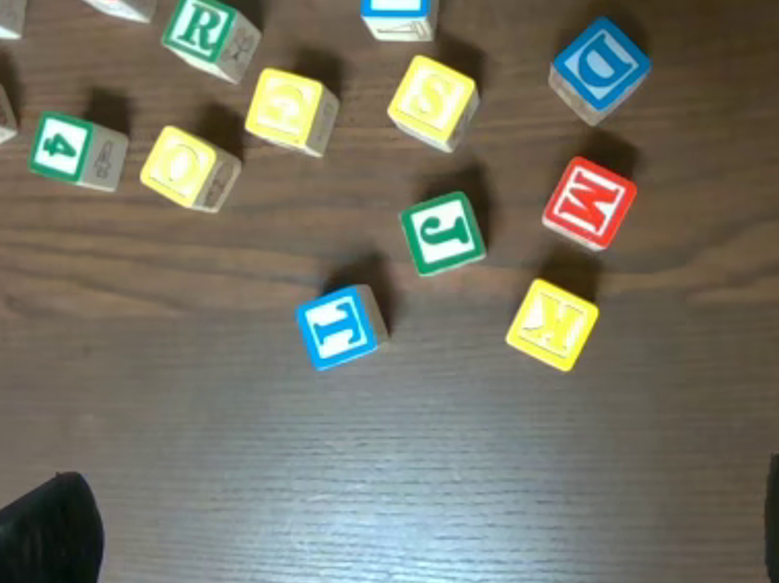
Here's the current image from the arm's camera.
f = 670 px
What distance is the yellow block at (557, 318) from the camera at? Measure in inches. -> 11.1in
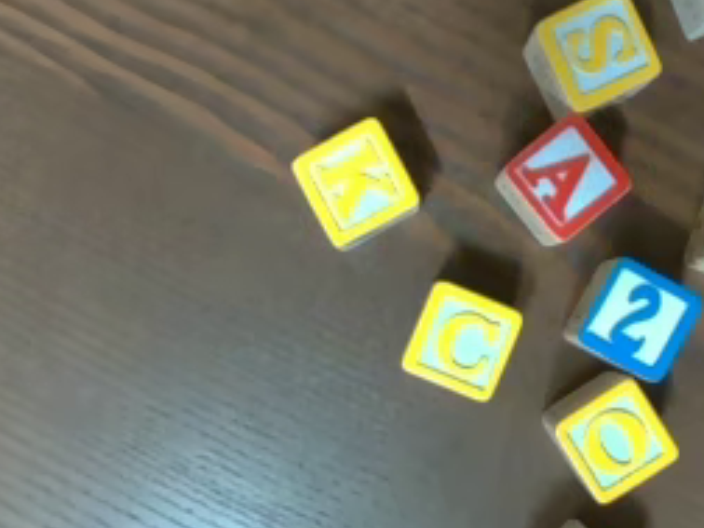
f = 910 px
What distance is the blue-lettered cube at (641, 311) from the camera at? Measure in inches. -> 10.9in
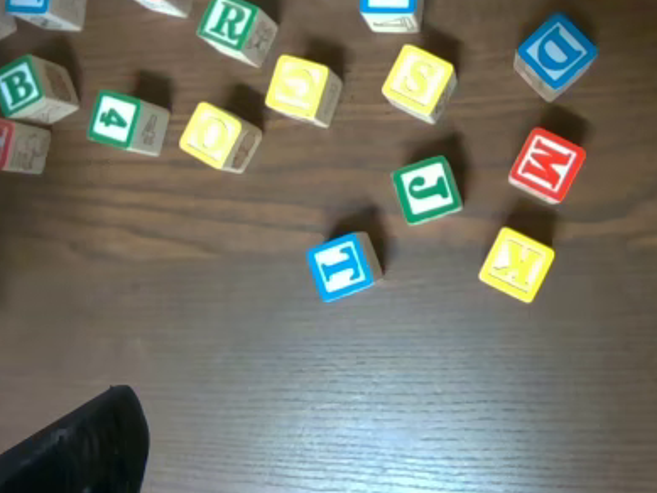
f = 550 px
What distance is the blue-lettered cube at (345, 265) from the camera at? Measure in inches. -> 11.6in
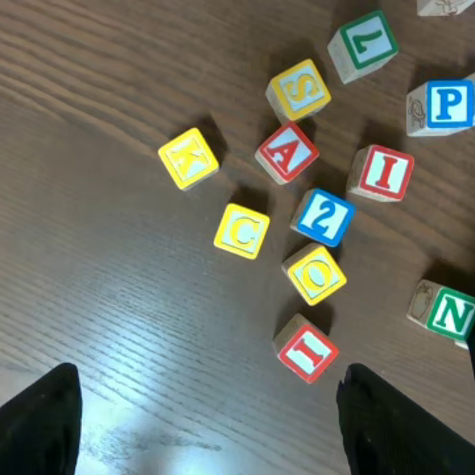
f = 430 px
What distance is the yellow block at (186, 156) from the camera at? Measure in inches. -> 10.9in
